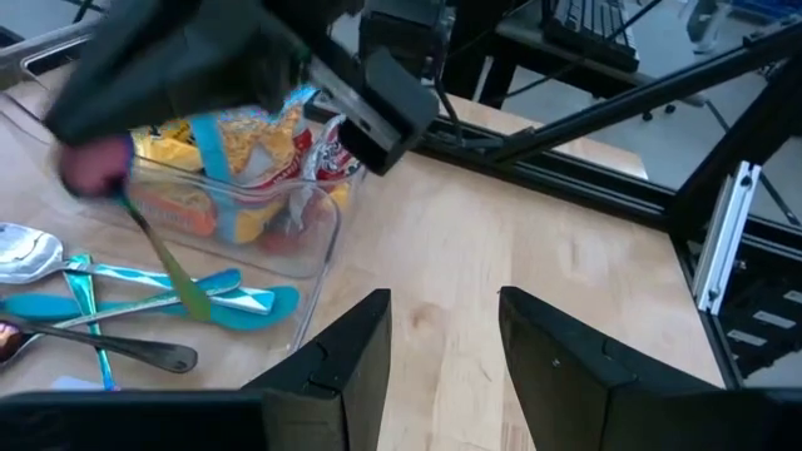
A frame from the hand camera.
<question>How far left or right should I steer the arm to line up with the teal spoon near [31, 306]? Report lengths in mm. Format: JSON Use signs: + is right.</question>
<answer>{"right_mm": -247}</answer>
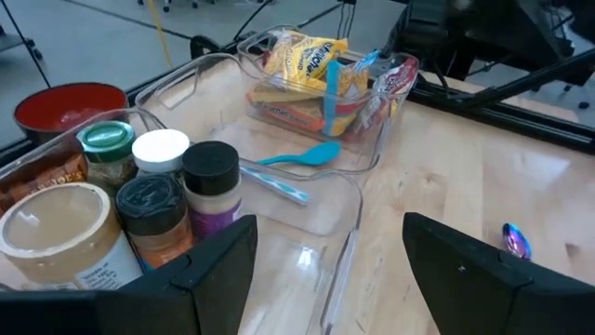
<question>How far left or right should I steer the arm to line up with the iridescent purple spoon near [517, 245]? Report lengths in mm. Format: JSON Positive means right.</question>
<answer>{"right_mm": 233}</answer>
